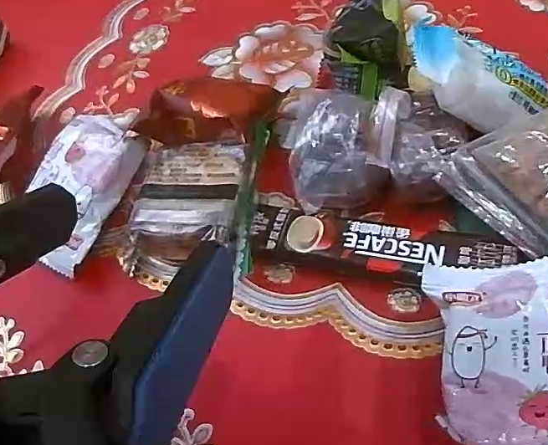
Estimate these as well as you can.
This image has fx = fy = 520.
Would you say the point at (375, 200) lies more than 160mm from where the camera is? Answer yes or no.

Yes.

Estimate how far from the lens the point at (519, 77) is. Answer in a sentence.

The point at (519, 77) sits 181mm from the camera.

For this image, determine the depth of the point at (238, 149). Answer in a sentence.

The depth at the point at (238, 149) is 208mm.

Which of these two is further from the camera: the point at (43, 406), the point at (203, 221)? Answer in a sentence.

Looking at the point at (43, 406) and the point at (203, 221), the one further back is the point at (203, 221).

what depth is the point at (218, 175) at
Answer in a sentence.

The photo places the point at (218, 175) at a depth of 202mm.

